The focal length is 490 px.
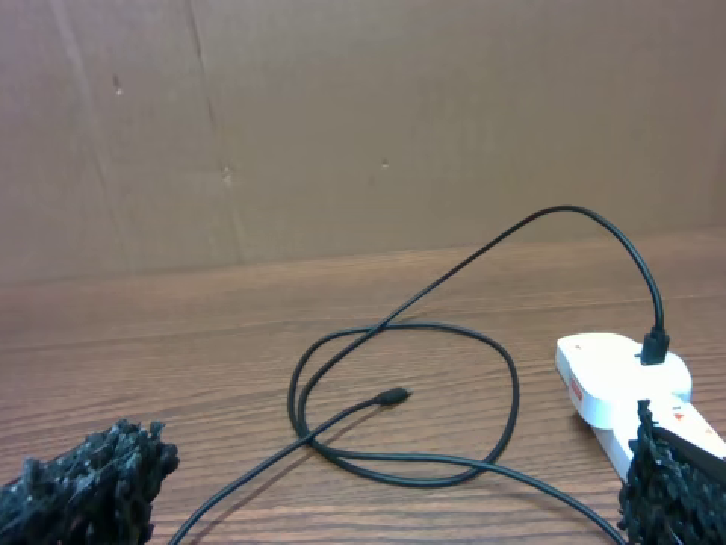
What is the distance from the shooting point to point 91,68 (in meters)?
0.561

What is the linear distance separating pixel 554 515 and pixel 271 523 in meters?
0.165

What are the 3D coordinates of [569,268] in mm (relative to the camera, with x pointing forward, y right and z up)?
(543, 235, 4)

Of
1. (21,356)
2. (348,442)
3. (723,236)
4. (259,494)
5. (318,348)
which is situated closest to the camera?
(259,494)

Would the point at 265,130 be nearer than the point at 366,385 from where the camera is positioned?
No

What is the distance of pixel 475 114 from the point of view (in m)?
0.563

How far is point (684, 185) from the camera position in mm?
586

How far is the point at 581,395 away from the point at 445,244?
0.345 metres

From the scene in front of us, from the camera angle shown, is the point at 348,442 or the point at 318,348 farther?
the point at 318,348

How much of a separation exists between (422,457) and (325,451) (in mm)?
65

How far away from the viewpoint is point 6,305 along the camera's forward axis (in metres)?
0.613

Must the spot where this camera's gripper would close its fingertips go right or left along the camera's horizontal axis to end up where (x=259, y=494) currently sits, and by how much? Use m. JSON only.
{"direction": "left", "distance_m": 0.072}

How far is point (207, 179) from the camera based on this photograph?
0.607 m

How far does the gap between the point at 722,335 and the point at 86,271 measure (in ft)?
2.367

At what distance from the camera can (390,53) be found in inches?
21.28

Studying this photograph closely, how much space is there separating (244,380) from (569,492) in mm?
266

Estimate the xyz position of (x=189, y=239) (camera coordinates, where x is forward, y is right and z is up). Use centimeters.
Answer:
(64.1, -21.9, 4.2)

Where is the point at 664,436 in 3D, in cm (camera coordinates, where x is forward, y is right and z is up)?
(8.2, 5.3, -2.9)

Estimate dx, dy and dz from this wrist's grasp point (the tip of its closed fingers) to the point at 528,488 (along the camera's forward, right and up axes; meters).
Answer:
(0.197, 0.094, -0.097)

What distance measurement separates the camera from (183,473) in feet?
1.113

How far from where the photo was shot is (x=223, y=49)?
1.795 feet

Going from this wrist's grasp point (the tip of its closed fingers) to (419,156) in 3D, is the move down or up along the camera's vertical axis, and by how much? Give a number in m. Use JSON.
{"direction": "up", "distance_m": 0.173}

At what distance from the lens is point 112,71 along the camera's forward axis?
56.1 cm

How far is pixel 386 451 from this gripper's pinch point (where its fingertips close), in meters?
0.253

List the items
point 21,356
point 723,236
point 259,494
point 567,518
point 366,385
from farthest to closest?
point 723,236 → point 21,356 → point 366,385 → point 259,494 → point 567,518

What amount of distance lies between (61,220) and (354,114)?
0.391 meters

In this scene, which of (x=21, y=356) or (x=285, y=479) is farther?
(x=21, y=356)
